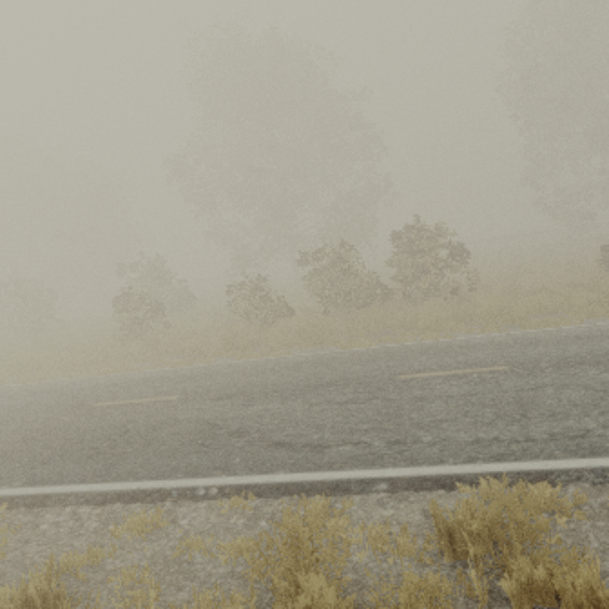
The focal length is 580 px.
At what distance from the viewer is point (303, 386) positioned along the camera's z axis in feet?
34.8

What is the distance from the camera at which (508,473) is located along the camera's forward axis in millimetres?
6495

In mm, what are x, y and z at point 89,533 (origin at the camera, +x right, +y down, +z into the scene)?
(-2376, 2449, 6665)

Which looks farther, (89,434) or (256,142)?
(256,142)

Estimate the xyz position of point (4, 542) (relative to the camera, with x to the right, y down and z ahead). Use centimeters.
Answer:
(-332, 256, 663)

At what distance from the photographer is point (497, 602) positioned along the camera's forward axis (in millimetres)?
4745

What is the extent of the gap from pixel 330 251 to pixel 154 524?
13610mm

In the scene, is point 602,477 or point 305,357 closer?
point 602,477

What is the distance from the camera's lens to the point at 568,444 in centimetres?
689

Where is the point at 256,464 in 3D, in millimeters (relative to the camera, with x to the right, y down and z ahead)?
(-626, 1904, 7515)

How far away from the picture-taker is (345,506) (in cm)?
636

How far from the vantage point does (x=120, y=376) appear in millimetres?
14726

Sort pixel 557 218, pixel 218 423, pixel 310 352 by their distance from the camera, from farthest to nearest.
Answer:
pixel 557 218 > pixel 310 352 > pixel 218 423

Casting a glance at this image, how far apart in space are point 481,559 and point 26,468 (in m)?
6.39

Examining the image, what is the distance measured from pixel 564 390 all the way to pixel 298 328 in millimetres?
9115

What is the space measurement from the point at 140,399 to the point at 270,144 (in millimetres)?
26013

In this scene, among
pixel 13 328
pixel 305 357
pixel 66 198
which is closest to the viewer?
pixel 305 357

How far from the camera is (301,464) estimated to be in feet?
24.1

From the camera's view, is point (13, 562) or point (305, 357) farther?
point (305, 357)

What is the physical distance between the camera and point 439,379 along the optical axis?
9.86m

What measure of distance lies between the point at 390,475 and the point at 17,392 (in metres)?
10.9
